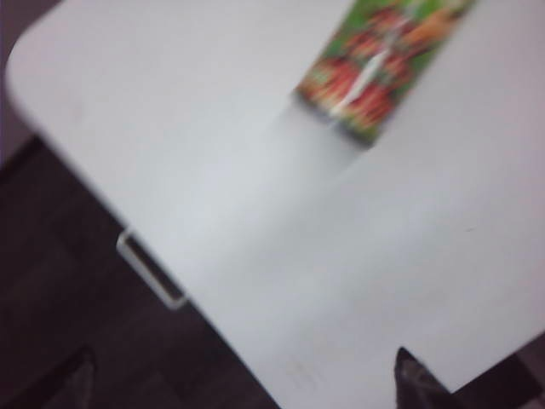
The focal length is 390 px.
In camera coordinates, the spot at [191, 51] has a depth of 31.1 centimetres.
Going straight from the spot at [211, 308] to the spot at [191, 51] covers 20.8 centimetres.
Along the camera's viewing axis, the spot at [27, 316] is 110.6 centimetres out.
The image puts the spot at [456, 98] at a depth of 28.3 centimetres.
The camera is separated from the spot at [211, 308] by 31.8 centimetres.
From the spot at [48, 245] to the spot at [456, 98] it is 112.6 centimetres.
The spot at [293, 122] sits 30.2 centimetres from the camera.
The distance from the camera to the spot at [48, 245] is 108.0 centimetres.
